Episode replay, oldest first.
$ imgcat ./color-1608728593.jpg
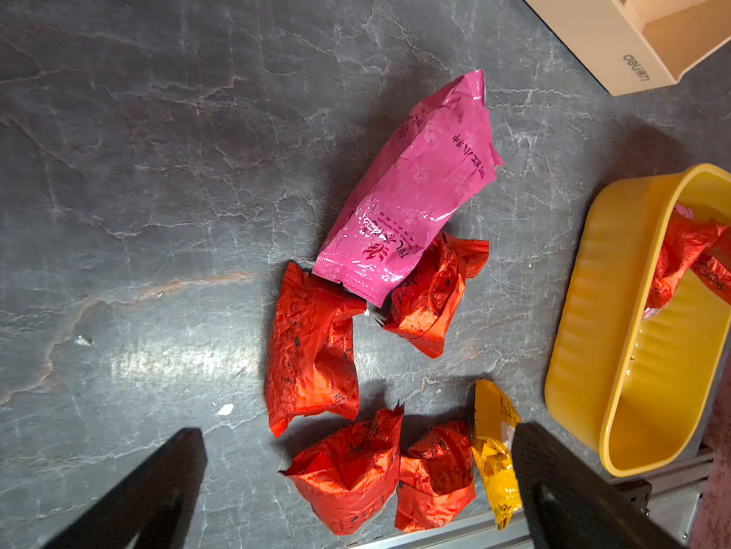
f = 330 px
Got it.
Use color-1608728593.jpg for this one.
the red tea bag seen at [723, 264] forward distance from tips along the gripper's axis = 15 cm
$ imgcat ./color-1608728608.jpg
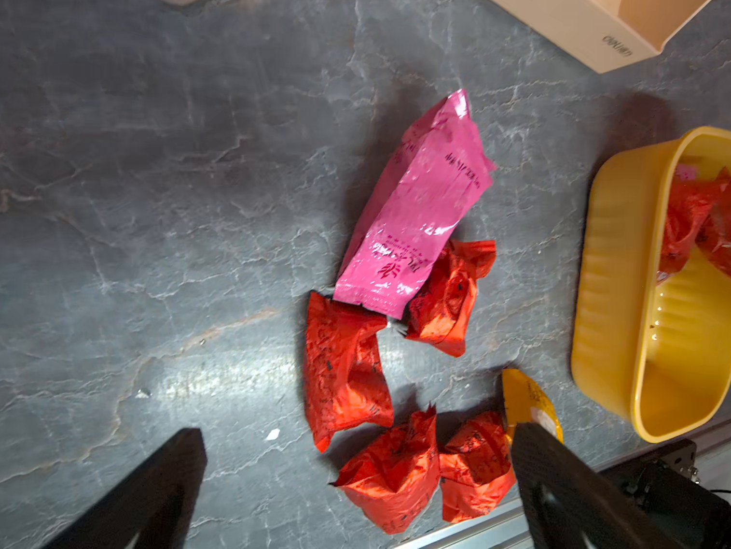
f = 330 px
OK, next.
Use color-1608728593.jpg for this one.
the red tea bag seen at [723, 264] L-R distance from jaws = right by 27 cm
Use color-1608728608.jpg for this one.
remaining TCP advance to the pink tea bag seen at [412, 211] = 11 cm
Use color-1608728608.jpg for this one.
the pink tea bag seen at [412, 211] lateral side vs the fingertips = right
